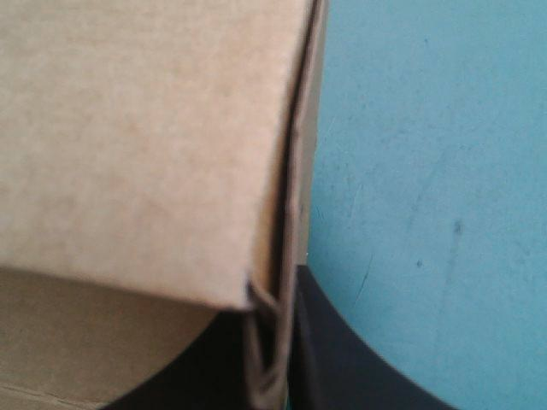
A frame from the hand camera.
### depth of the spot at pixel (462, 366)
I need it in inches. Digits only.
11.0

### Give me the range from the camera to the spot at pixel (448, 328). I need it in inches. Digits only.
11.2

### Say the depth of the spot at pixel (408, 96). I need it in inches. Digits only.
12.5

